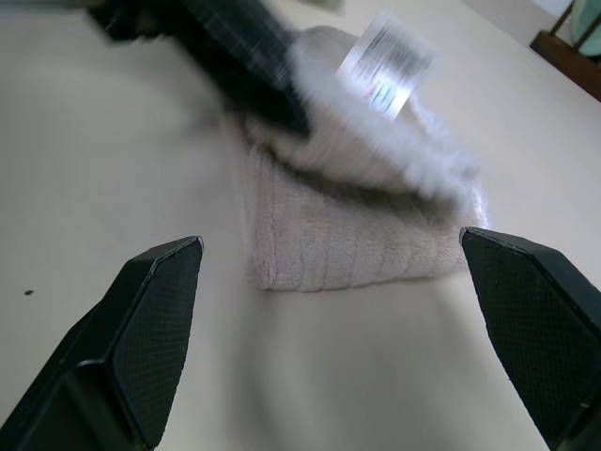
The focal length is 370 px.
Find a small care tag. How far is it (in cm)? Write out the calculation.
Position in the image: (387, 63)
Opposite edges: (356, 44), (415, 86)
Apparent size = sqrt((415 - 356)**2 + (86 - 44)**2) = 72 px
True size ~ 3.5 cm
Depth = focal length * true size / apparent size = 370 * 3.5 / 72 = 18.0 cm
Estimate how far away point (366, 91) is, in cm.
16.3
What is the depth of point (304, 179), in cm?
18.0
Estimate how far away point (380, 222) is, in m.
0.17
